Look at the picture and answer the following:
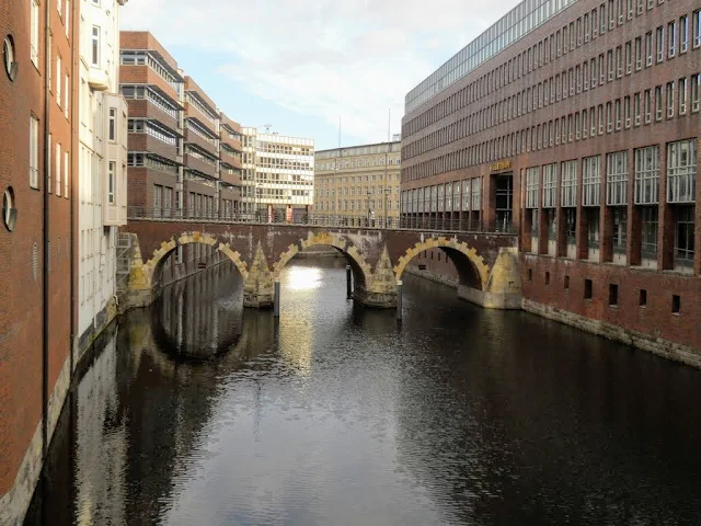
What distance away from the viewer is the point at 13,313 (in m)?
20.0

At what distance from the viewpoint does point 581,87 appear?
212ft

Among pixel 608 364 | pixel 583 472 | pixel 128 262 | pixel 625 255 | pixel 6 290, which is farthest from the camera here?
pixel 128 262

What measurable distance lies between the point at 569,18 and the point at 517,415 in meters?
43.5

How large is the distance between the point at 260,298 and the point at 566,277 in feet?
86.1

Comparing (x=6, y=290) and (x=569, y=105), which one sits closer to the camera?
(x=6, y=290)

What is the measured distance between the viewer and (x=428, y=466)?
28.5 meters

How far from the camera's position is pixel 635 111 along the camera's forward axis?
55.0m

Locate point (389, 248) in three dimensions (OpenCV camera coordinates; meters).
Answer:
(3.59, -1.36, 73.62)

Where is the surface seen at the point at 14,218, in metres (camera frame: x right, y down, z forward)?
(-8.22, -1.09, 19.55)

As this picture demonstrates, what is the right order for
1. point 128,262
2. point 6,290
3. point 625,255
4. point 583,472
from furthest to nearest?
point 128,262 > point 625,255 > point 583,472 > point 6,290

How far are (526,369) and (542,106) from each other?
34293mm

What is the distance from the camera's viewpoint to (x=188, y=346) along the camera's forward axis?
172 ft

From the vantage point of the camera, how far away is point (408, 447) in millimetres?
30750

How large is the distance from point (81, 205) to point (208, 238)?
27.4 m

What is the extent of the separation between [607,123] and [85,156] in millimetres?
37306

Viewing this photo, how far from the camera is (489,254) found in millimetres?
76000

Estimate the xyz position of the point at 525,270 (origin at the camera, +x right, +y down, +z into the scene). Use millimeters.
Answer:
(16419, 669, 75000)

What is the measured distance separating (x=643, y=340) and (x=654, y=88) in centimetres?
1652

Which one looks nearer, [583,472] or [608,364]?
[583,472]

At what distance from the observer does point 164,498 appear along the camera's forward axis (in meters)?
24.8

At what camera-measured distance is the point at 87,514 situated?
23109 millimetres
